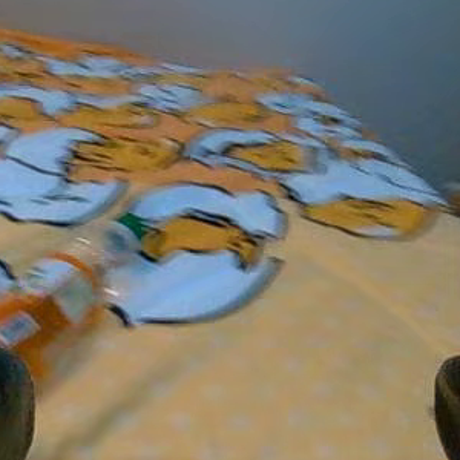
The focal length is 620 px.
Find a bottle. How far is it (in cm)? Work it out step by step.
Pixel: (52, 308)
Endpoints: (25, 275), (79, 351)
Size in the image = sqrt((79 - 25)**2 + (351 - 275)**2) = 93 px
Actual size ~ 5.6 cm
Distance = focal length * actual size / size in the image = 620 * 5.6 / 93 = 37.3 cm
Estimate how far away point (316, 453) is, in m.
0.33
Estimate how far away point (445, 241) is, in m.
0.56
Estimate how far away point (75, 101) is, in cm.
88.7
